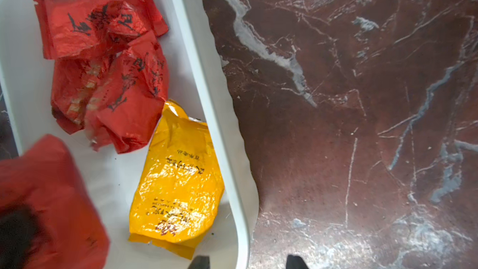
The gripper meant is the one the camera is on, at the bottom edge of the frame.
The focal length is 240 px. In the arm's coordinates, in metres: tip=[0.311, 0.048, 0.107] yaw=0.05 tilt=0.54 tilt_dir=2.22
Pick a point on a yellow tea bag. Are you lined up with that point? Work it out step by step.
Yellow tea bag: pixel (178, 193)
Where the gripper would land: (287, 197)
Gap right in the picture ~ -0.073 m
Gap up in the picture ~ 0.006 m
Picture right, in the arm's axes = (cos(yaw), sin(yaw)) = (cos(0.05), sin(0.05)) = (0.999, 0.050)
Picture up, in the arm's axes = (-sin(yaw), cos(yaw)) = (-0.050, 0.999)
Move = gap right * picture right + gap up * picture up = -0.073 * (0.999, 0.050) + 0.006 * (-0.050, 0.999) = (-0.073, 0.002) m
Goal = tip + move = (0.311, 0.048) + (-0.073, 0.002) = (0.238, 0.050) m
Length of the move = sqrt((-0.073)**2 + 0.002**2) = 0.073 m
Lined up (within 0.02 m)? 0.073 >= 0.02, so no
